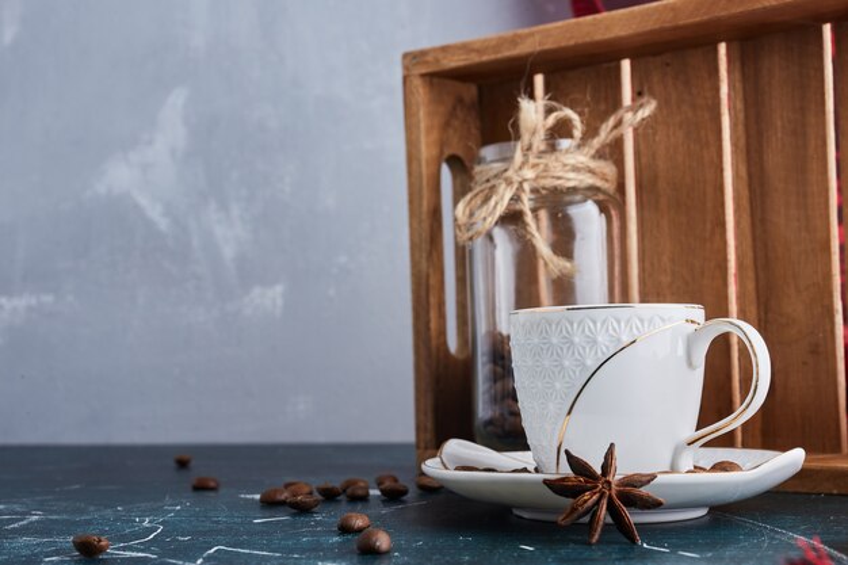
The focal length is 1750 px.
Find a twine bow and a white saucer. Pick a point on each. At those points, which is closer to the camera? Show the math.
Twine bow: at (543, 172), depth ≈ 69.3 cm
White saucer: at (663, 487), depth ≈ 55.7 cm
Depths: 55.7 < 69.3
Answer: white saucer
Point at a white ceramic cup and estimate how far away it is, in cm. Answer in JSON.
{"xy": [623, 382], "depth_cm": 57.9}
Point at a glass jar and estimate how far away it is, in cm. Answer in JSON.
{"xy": [535, 286], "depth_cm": 72.4}
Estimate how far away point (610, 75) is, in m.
0.746
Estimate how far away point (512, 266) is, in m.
0.729
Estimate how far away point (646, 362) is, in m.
0.578
